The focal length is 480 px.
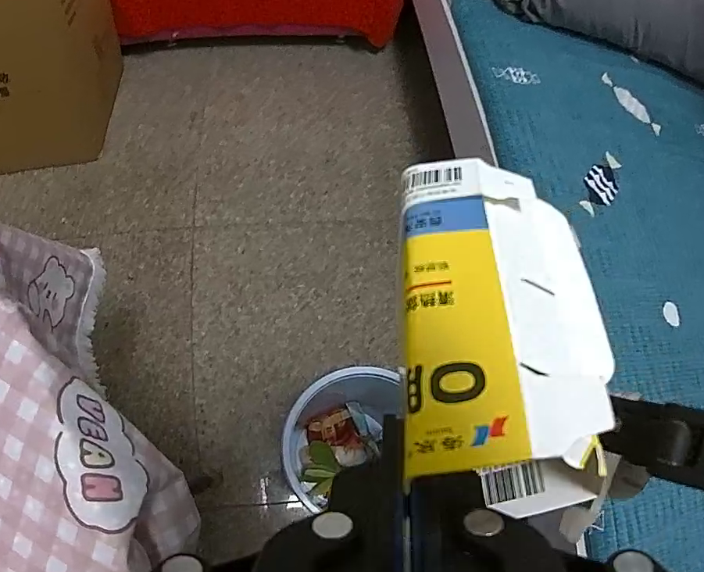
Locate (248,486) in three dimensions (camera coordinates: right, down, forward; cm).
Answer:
(-20.5, 37.9, 84.9)

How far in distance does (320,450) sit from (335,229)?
0.493 metres

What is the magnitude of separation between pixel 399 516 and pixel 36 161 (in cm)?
127.6

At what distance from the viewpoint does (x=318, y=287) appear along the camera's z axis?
3.374 ft

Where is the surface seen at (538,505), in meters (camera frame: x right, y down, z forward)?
(0.044, 0.053, 0.100)

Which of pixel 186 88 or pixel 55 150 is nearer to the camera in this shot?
pixel 55 150

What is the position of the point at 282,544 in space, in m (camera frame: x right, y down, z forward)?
(-0.013, 0.043, 0.072)

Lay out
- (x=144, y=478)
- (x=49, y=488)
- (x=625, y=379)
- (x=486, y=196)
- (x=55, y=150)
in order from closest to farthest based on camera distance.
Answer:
1. (x=486, y=196)
2. (x=49, y=488)
3. (x=144, y=478)
4. (x=625, y=379)
5. (x=55, y=150)

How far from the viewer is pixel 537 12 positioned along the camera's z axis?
32.35 inches

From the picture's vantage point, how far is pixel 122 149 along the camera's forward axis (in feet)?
3.553

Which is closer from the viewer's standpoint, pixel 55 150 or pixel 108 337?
pixel 108 337

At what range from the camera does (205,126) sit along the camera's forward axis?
1144mm

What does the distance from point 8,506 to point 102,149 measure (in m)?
1.093

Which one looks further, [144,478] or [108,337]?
[108,337]

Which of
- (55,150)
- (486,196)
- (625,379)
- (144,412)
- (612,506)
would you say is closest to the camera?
(486,196)

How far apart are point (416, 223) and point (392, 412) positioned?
731mm

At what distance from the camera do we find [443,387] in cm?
9.9

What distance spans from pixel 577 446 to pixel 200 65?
4.579ft

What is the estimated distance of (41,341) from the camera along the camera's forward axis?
9.63 inches

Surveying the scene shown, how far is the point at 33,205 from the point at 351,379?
90.1 cm

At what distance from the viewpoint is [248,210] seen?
107.2 centimetres

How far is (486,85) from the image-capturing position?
0.773 m

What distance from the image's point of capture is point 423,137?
1.237 metres
